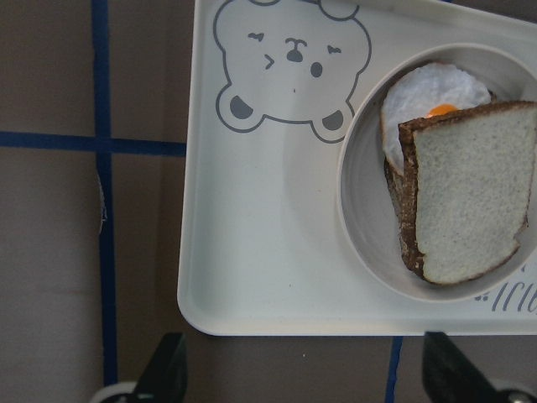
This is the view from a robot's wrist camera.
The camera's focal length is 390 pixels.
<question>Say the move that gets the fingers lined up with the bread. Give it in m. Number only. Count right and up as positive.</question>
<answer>(0.121, 0.052)</answer>
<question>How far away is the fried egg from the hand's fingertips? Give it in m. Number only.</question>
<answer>0.214</answer>
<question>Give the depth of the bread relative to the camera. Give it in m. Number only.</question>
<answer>0.274</answer>
